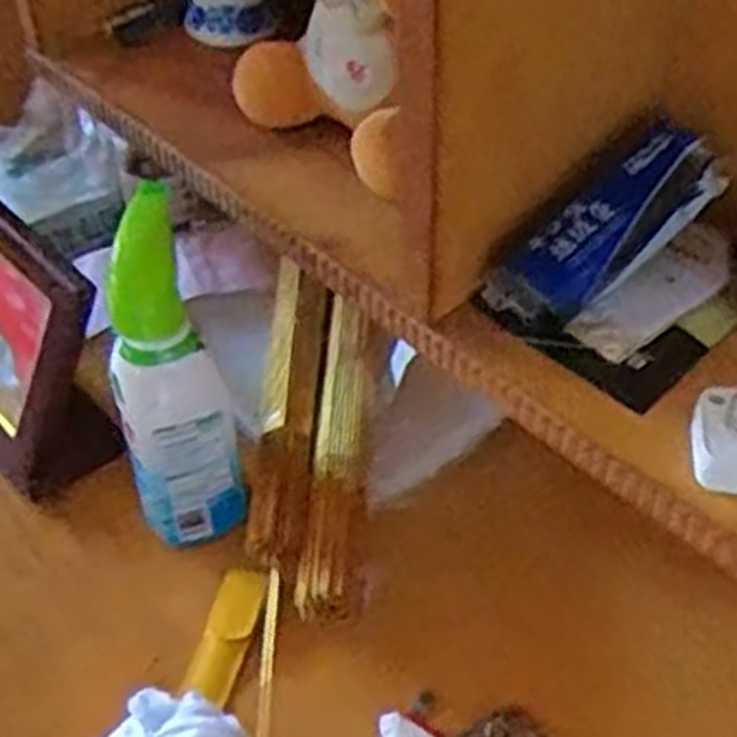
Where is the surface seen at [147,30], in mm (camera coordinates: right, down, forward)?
(-157, -241, 769)

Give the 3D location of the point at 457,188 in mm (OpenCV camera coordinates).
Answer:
(42, -85, 502)

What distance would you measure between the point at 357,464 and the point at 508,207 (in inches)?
7.94

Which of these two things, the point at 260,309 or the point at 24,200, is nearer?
the point at 260,309

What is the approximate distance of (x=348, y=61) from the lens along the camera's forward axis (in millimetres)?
605

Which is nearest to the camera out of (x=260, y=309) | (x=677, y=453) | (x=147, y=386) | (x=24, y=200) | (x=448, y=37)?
(x=448, y=37)

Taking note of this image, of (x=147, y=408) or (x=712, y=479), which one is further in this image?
(x=147, y=408)

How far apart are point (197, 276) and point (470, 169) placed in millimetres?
359

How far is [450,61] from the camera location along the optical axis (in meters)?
0.441

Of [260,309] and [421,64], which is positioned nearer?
[421,64]

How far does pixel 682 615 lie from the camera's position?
0.692 metres

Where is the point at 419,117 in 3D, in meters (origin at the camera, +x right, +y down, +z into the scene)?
(0.022, -0.108, 0.458)

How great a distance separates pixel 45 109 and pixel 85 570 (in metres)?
0.388

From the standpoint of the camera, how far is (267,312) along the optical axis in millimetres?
802

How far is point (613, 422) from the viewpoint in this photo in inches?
19.69

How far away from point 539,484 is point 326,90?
301 mm

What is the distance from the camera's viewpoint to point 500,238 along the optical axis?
0.550 metres

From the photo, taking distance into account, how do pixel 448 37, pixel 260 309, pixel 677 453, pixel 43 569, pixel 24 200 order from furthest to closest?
pixel 24 200 > pixel 260 309 > pixel 43 569 > pixel 677 453 > pixel 448 37

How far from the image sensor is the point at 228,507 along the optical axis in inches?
27.82

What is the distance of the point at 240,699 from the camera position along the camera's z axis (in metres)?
0.651

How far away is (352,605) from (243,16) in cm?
40.1

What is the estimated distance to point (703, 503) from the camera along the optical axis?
0.465m

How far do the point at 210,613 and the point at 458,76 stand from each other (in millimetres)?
373
